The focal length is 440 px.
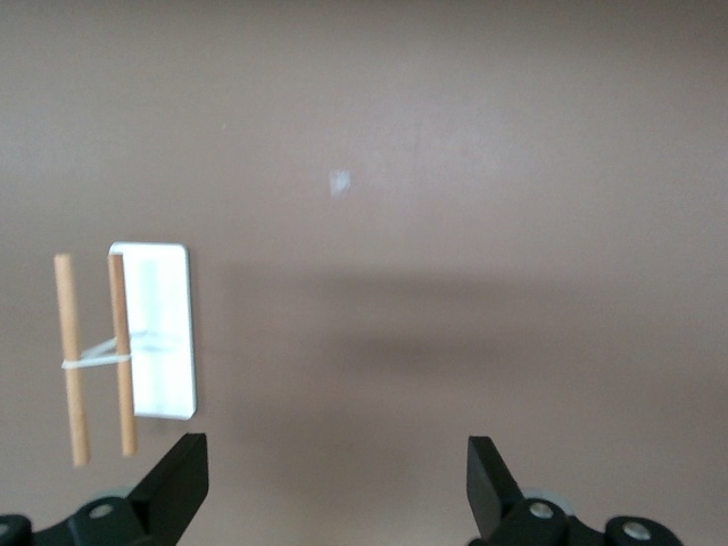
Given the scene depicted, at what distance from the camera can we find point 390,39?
0.507 m

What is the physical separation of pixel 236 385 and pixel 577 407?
1.466ft

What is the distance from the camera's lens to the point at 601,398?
54.5 centimetres

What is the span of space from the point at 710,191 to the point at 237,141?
1.825 ft

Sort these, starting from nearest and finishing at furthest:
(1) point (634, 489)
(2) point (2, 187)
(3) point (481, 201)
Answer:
(3) point (481, 201), (1) point (634, 489), (2) point (2, 187)

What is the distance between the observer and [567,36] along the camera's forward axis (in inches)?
19.06

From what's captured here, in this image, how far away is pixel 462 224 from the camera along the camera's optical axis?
1.742ft

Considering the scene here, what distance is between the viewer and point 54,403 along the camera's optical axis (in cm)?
64.4

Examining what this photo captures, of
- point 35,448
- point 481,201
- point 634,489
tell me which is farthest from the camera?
point 35,448

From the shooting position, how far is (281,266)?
567 millimetres

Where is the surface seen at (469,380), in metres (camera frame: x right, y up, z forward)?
(0.130, -0.131, 0.562)

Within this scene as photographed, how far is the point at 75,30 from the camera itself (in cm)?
55.0

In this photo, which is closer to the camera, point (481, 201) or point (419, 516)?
point (481, 201)

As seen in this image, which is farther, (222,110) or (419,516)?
(419,516)

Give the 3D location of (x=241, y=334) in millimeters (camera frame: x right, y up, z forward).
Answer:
(-168, -76, 590)

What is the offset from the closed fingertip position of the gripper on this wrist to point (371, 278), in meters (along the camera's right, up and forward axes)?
(0.015, 0.062, 0.391)

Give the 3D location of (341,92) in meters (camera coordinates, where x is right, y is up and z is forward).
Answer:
(-0.031, 0.221, 0.523)

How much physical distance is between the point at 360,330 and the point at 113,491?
460mm

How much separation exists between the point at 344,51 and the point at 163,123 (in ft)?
0.805

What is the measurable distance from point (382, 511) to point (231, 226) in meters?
0.437

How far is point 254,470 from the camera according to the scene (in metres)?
0.622

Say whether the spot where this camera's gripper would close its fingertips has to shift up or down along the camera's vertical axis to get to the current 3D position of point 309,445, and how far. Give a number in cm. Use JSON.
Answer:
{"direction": "down", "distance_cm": 16.8}

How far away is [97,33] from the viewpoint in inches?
21.56

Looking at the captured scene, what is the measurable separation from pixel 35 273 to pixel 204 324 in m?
0.255

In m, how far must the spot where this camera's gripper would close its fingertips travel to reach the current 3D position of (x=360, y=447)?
0.462

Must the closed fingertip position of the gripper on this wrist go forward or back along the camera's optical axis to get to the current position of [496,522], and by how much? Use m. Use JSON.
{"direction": "back", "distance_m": 0.049}
